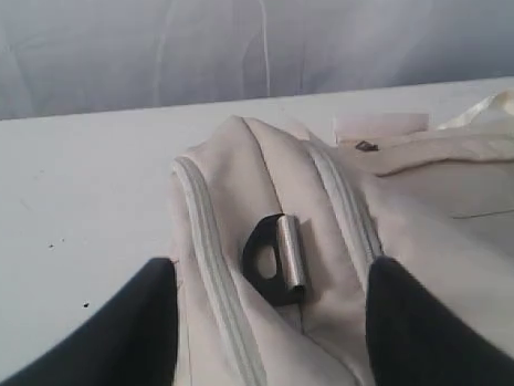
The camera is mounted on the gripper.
[request] What's the remaining forward stroke to the bag @ (x=478, y=208)?
[reply] 11.5 in
[request] What's the remaining forward stroke to the zipper teeth @ (x=217, y=278)?
[reply] 5.0 in
[request] The zipper teeth @ (x=217, y=278), relative to the gripper: left side or right side?
[reply] left
[request] Left or right: which way must the jaws travel to line up with the bag @ (x=478, y=208)?
[reply] right
